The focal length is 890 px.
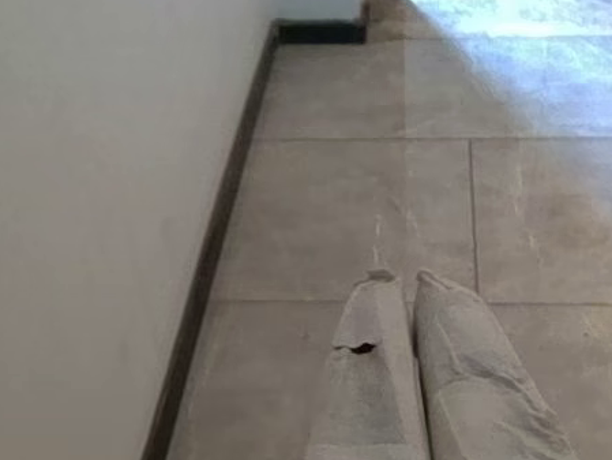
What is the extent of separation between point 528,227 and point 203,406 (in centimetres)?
54.2

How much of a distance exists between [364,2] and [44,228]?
48.69 inches

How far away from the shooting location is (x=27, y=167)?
2.306 feet

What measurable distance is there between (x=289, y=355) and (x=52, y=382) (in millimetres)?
433

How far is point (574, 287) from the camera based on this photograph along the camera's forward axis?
46.21 inches

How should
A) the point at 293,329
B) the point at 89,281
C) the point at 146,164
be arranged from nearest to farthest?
the point at 89,281, the point at 146,164, the point at 293,329

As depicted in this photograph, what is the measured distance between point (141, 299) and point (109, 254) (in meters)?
0.103

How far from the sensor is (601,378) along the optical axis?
1038 millimetres

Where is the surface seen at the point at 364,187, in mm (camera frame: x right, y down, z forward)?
(90, -61, 1396)

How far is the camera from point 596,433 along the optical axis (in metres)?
0.973

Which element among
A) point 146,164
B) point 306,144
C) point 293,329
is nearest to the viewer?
point 146,164

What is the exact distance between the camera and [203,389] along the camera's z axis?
42.40 inches

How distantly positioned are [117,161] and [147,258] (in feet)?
0.436

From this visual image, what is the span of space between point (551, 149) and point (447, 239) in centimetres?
29.3

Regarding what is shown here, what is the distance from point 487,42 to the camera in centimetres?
176.5

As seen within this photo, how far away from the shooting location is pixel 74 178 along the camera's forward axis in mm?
786

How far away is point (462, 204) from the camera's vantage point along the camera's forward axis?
4.405ft

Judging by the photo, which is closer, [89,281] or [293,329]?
[89,281]

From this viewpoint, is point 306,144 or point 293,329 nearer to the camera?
point 293,329

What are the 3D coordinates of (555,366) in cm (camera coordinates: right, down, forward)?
(30.1, 16.6, 106.0)

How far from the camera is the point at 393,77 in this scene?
5.509 feet

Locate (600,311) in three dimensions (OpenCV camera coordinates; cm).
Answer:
(37.7, 10.6, 113.1)
